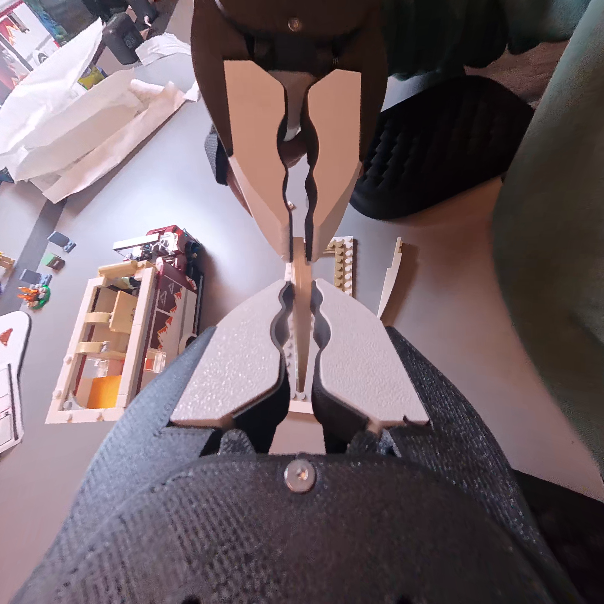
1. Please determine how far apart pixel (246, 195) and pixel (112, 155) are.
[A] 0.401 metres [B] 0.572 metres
[A] 0.401 metres
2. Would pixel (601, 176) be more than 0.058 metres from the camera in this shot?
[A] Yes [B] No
[A] Yes
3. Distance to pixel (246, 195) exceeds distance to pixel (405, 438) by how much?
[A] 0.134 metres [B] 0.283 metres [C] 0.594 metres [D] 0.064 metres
[D] 0.064 metres
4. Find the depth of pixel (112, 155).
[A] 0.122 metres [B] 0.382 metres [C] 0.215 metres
[B] 0.382 metres
